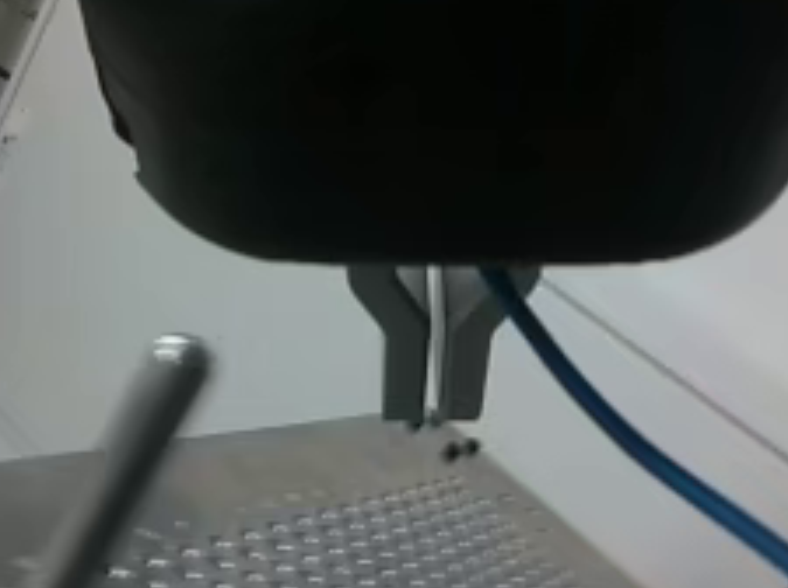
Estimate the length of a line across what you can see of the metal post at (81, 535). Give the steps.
Actual size ~ 1.1 cm
Edge pixels: (62, 525), (114, 554)
Size in the image = sqrt((114 - 62)**2 + (554 - 525)**2) = 60 px
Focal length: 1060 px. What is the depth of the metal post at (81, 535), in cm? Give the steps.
Depth = focal length * actual size / size in the image = 1060 * 1.1 / 60 = 19.4 cm
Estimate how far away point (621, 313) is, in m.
1.168
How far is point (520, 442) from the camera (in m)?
1.150
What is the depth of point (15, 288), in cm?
157.6
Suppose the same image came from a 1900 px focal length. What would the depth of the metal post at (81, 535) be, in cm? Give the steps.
Depth = focal length * actual size / size in the image = 1900 * 1.1 / 60 = 34.8 cm
